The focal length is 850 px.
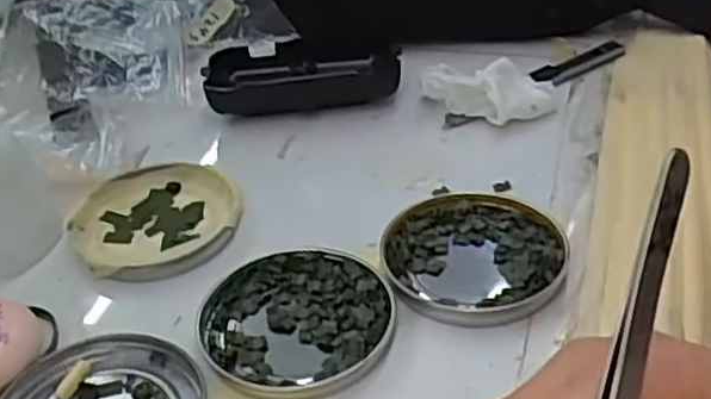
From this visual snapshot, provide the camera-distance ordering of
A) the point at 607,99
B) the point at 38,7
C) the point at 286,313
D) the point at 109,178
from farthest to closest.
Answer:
the point at 38,7
the point at 607,99
the point at 109,178
the point at 286,313

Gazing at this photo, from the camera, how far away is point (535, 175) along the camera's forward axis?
42.2 centimetres

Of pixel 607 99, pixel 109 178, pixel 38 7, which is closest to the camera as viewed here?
pixel 109 178

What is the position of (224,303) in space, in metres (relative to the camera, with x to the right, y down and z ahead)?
(-0.056, 0.044, 0.360)

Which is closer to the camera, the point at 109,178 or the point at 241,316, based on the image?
the point at 241,316

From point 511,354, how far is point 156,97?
27.6 cm

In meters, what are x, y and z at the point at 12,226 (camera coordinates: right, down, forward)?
(-0.157, 0.013, 0.386)

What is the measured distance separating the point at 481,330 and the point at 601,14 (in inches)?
11.32

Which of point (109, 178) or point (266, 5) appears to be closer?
point (109, 178)

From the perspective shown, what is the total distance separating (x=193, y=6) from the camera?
585 mm

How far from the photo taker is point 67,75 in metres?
0.510

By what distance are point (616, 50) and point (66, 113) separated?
33.1cm

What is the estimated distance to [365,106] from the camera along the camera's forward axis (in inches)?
19.33

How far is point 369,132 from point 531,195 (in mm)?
103

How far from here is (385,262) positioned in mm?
367

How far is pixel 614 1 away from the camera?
533 mm

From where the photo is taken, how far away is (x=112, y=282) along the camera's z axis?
1.262 ft

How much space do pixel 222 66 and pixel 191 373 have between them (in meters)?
0.224

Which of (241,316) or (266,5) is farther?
(266,5)

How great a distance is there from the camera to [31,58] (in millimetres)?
521

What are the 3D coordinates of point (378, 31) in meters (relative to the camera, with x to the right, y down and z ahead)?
(0.016, -0.112, 0.565)

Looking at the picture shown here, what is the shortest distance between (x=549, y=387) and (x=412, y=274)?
7.70 inches

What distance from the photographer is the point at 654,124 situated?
43.4 centimetres
